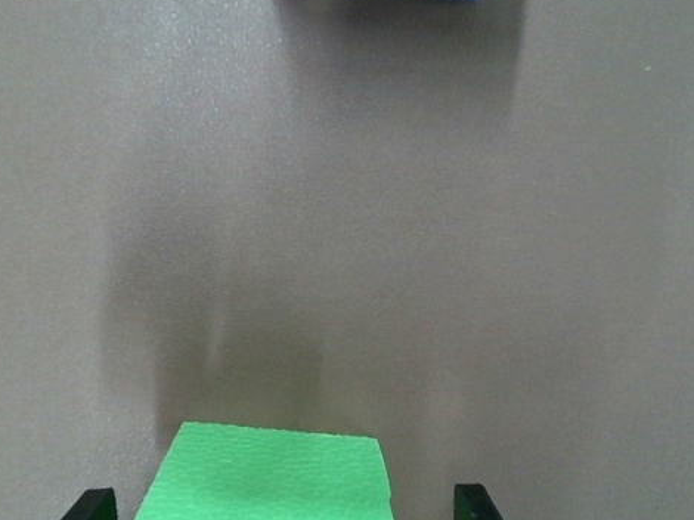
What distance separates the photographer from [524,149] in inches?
6.63

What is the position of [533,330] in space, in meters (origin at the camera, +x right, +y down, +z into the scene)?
(0.056, 0.021, 0.174)

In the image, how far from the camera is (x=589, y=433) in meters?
0.179

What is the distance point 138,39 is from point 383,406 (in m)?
0.127

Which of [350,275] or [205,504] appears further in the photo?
[350,275]

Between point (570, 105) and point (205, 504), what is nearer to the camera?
point (205, 504)

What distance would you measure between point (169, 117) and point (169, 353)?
6.8 cm

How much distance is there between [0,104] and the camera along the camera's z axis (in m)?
0.156

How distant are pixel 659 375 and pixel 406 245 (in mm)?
90

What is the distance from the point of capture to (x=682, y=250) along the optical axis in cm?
17.5

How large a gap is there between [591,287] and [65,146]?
0.158 meters

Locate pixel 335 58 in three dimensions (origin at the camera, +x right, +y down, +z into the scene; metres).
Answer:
(-0.003, -0.056, 0.162)

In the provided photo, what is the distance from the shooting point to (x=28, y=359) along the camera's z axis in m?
0.163

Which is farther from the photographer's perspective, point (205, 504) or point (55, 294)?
point (55, 294)

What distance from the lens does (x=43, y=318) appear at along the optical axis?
0.162 m

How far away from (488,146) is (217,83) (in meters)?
0.079

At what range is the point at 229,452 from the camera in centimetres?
14.9

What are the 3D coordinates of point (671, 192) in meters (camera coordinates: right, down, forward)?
(0.096, -0.020, 0.173)

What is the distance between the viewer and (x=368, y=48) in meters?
0.162

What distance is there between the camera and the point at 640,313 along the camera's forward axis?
17.6 cm

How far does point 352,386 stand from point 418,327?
27 millimetres
